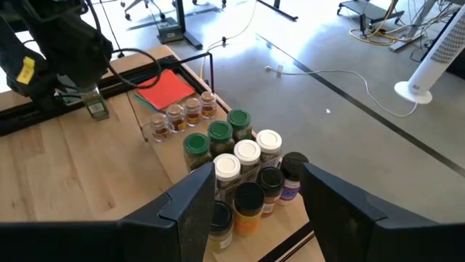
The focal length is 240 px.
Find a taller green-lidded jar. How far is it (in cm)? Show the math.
Pixel: (240, 119)
Endpoints: (232, 126), (250, 122)
Size in the image = sqrt((250 - 232)^2 + (126 - 122)^2) = 18 px
Physical size ≈ 3.4 cm
Distance from the camera = focal length * physical size / size in the image = 240 * 3.4 / 18 = 45.3 cm
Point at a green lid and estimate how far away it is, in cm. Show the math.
Pixel: (220, 128)
Endpoints: (208, 131), (232, 131)
Size in the image = 232 - 208 = 24 px
Physical size ≈ 4.2 cm
Distance from the camera = focal length * physical size / size in the image = 240 * 4.2 / 24 = 42.0 cm
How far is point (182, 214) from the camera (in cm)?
6.2
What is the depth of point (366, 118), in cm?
183.1
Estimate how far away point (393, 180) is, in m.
1.462
